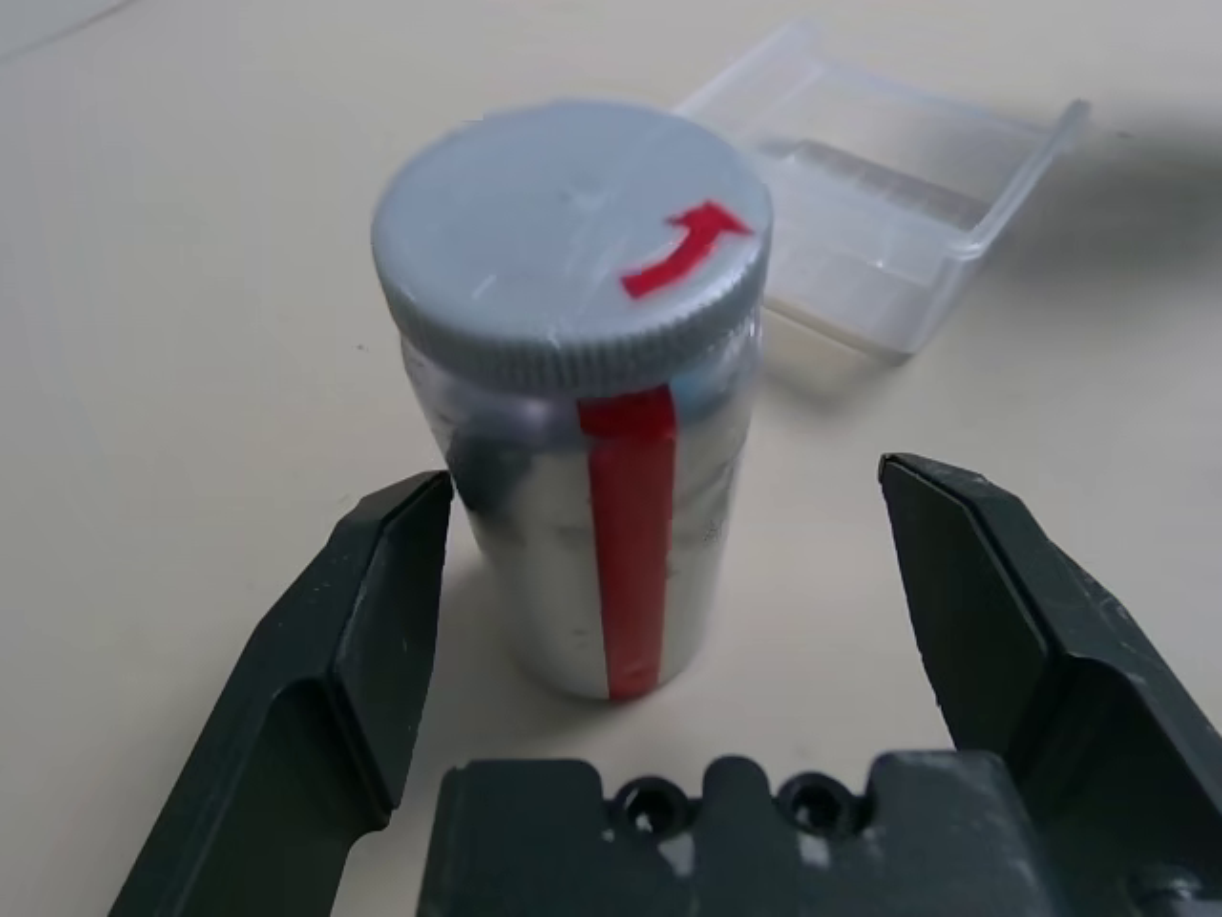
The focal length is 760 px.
1. open gripper how much for the ribbed round grey cap? A rough figure will do.
5cm.
